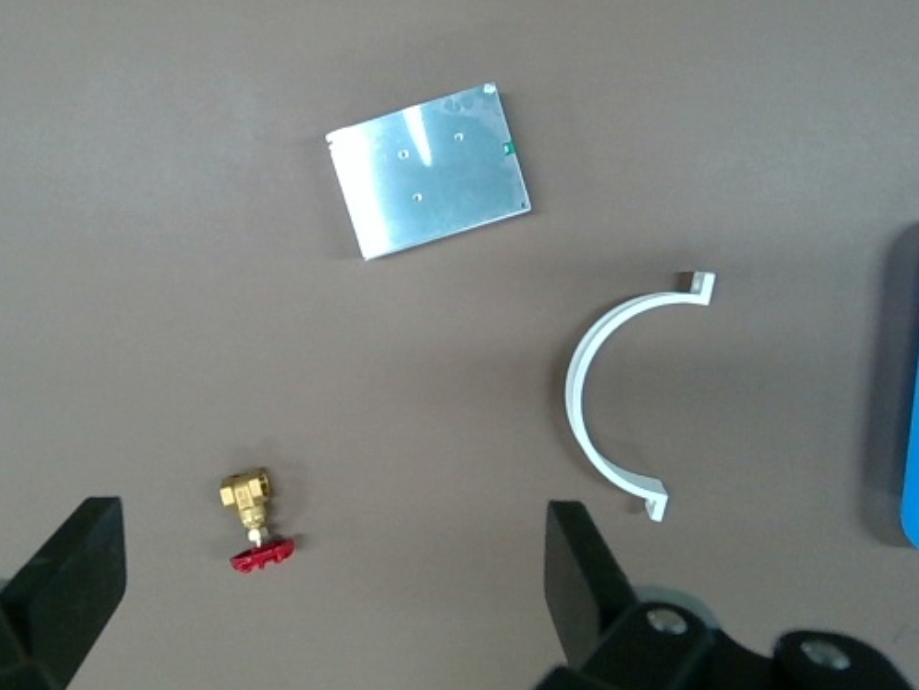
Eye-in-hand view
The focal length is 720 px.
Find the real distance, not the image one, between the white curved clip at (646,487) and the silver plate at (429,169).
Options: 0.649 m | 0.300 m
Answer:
0.300 m
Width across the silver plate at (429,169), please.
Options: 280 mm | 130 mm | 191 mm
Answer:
130 mm
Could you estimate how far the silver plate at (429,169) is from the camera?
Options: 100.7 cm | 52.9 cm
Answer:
52.9 cm
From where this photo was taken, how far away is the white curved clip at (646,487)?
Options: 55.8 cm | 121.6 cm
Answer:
55.8 cm
